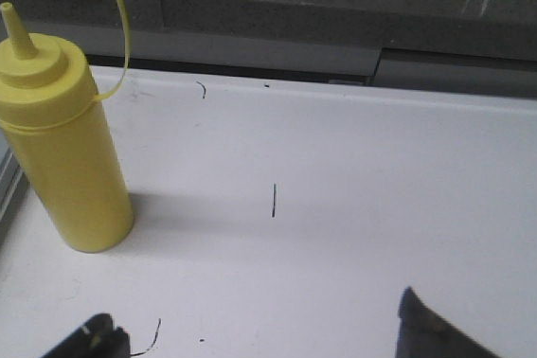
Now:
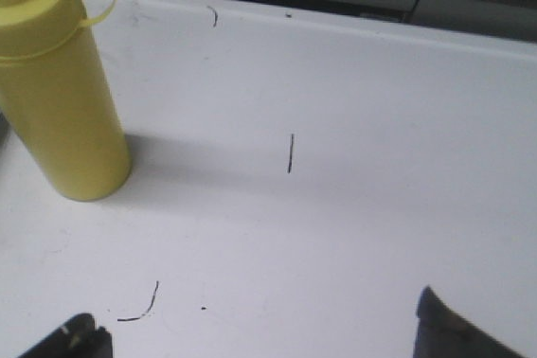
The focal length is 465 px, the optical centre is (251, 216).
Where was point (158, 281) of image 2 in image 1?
[160, 319]
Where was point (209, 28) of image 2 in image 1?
[199, 100]
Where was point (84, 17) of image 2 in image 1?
[97, 93]
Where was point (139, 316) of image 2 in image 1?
[144, 351]
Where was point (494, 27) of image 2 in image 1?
[447, 85]
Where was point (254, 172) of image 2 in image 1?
[243, 219]
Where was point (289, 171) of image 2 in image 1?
[273, 216]
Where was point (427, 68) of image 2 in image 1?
[391, 122]
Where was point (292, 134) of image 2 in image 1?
[274, 184]
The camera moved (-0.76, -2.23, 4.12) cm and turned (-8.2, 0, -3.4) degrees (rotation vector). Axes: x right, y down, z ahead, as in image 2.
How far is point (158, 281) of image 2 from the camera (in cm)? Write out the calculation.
Same point in image 1: (160, 319)
Lens distortion: small
Without the rotation = (160, 319) rotated by (8.2, 0, 3.4) degrees = (158, 245)
Shift in y = 245 - 281 = -36 px
Pixels from centre = 245 - 216 = 29 px
Depth = (focal length × move down - pixels from centre × move ahead) / shift = (465 × (-2.23) - 29 × 4.12) / (-36) = (-1036.95 - 119.48) / (-36) = -1156.43 / (-36) = 32.1 cm
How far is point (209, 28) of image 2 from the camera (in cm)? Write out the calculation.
Same point in image 1: (199, 100)
Lens distortion: small
Without the rotation = (199, 100) rotated by (8.2, 0, 3.4) degrees = (206, 23)
Shift in y = 23 - 28 = -5 px, too small to triangulate
Depth by eye ≈ 43.1 cm
